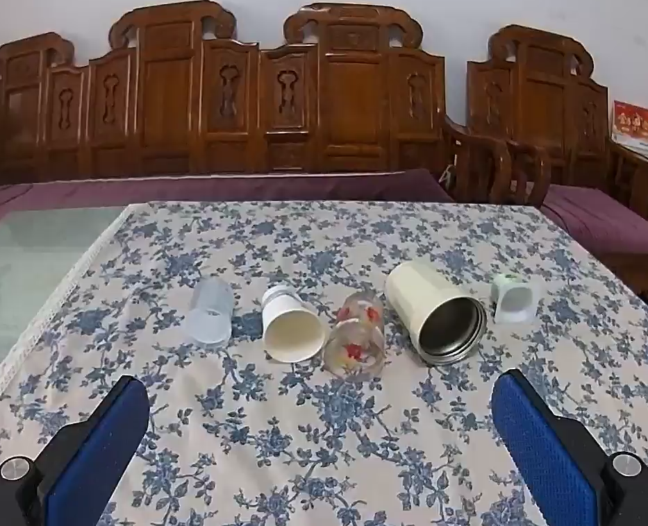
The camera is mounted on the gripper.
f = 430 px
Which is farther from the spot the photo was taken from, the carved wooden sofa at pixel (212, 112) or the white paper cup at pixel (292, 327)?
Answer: The carved wooden sofa lies farther out.
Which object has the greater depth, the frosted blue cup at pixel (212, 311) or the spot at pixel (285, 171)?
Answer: The spot at pixel (285, 171) is the more distant one.
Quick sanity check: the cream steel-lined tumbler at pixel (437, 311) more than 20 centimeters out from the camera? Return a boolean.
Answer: True
